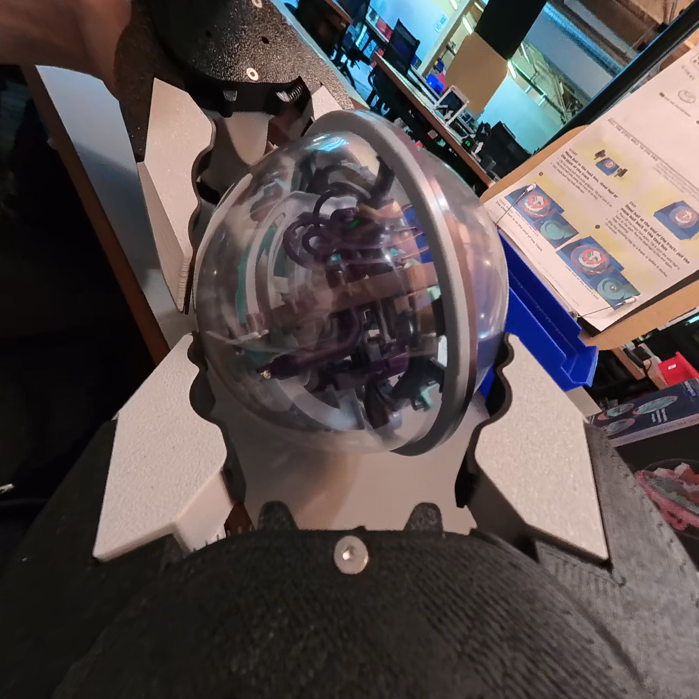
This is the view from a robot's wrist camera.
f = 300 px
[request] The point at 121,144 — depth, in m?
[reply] around 0.239 m
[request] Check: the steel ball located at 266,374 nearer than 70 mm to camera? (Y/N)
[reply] N
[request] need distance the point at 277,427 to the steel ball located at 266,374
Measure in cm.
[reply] around 2.7 cm
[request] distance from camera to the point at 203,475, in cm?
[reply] around 6.6 cm
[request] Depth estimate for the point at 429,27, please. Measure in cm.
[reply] around 486.0 cm
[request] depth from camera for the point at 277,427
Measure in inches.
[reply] around 5.0 in
